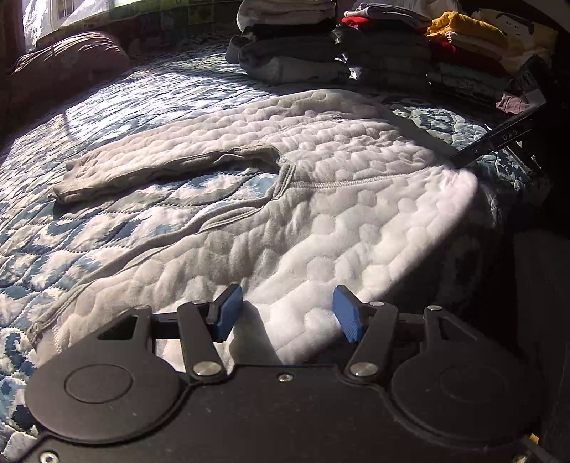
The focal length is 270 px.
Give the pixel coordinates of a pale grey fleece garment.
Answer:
(320, 199)

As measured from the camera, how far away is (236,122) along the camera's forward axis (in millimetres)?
320

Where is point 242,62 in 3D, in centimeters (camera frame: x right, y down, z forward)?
(-9.4, -35.9, 48.4)

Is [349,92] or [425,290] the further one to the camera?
[349,92]

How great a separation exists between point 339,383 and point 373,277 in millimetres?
121

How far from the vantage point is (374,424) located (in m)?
0.04

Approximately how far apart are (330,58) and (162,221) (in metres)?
0.55

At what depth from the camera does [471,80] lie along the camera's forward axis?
451 millimetres

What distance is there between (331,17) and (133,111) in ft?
1.68

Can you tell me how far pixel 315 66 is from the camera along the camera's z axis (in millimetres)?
507

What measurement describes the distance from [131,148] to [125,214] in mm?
117

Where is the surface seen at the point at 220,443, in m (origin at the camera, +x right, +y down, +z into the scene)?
(-0.013, 0.041, 0.037)

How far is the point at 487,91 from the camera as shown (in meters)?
0.44

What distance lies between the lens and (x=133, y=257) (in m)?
0.17

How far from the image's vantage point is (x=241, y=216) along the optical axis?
201mm

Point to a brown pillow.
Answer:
(68, 57)

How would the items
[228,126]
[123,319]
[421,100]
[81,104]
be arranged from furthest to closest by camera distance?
[81,104] > [421,100] > [228,126] > [123,319]

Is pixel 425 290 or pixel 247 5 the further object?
pixel 247 5

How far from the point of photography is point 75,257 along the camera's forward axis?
175mm

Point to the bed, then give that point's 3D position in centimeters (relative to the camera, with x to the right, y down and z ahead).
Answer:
(149, 89), at (-35.5, -36.5, 55.5)
